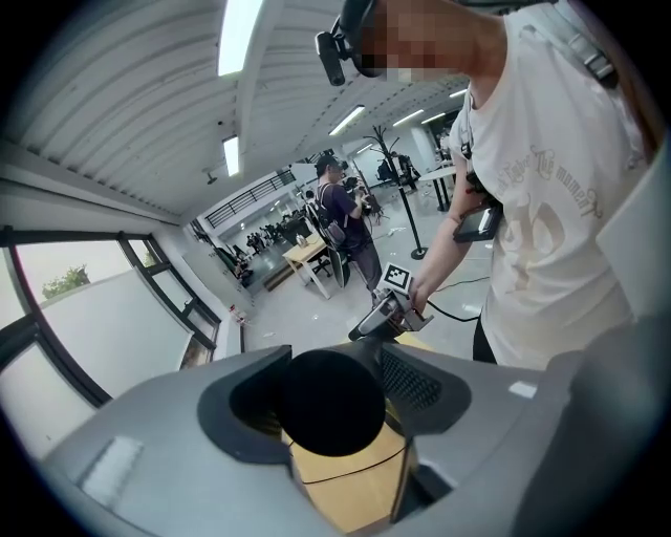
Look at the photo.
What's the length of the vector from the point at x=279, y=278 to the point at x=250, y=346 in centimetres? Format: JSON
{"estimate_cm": 185}
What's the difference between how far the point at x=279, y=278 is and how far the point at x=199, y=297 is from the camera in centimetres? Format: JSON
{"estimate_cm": 146}
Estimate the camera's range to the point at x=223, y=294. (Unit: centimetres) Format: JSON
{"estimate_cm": 304}
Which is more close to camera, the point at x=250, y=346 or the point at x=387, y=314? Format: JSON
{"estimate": "point at x=387, y=314"}
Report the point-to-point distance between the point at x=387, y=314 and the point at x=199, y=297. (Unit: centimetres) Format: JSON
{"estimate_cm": 346}
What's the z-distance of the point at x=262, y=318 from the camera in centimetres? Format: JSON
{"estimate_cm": 294}
